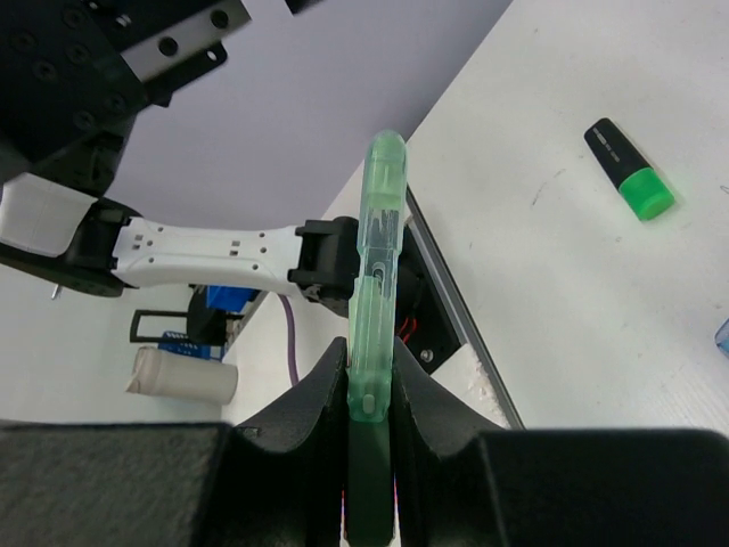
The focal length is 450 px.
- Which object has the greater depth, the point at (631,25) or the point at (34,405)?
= point at (34,405)
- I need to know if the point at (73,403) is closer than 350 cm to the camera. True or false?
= True
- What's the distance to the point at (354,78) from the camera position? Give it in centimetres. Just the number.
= 62.3
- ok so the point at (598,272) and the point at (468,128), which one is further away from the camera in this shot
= point at (468,128)
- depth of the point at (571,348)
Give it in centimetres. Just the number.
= 34.8
